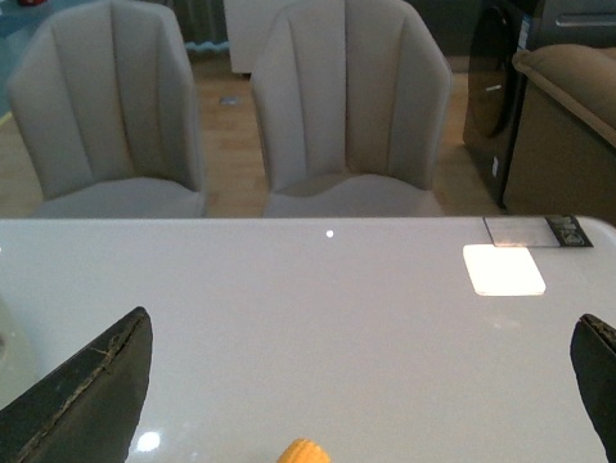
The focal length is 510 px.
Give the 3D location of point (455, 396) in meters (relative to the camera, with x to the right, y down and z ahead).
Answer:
(0.148, 0.165, 0.511)

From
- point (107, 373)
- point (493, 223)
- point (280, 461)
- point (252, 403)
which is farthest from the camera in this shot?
point (493, 223)

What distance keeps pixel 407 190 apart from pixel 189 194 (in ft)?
1.875

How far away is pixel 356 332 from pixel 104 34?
1.014m

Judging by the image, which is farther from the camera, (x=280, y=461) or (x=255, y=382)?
(x=255, y=382)

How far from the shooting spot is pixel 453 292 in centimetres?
64.3

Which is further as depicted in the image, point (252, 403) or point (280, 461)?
point (252, 403)

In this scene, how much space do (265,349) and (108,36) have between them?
0.979 meters

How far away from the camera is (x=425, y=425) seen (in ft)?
1.589

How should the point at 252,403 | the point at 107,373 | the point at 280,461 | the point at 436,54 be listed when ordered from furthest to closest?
the point at 436,54, the point at 252,403, the point at 280,461, the point at 107,373

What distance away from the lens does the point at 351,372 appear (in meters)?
0.543

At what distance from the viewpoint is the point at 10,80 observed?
121.5 centimetres

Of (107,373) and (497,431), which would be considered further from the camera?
(497,431)

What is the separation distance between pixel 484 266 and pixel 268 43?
2.522ft

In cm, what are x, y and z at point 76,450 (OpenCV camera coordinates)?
(-3.4, 3.2, 7.6)

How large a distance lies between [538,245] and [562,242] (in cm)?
3.5

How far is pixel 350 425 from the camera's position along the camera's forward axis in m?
0.486

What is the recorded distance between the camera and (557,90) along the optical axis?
146.7 cm

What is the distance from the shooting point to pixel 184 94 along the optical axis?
4.025 ft

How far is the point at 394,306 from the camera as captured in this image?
0.625 metres

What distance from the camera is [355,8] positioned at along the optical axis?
45.74 inches

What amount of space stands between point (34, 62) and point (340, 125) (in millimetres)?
750

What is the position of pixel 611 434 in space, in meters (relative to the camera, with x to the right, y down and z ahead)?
(0.053, 0.035, 0.088)
